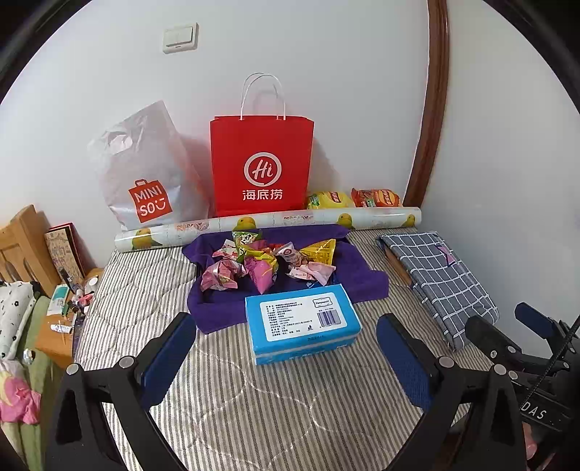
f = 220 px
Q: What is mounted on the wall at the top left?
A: A white light switch
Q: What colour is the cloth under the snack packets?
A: The cloth is dark purple.
Q: What is the depth value of the purple towel near (363, 275), in cm?
A: 41.4
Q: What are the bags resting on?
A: A striped bed or mattress
Q: So how far away from us is point (359, 418) in this picture, in cm?
A: 23.3
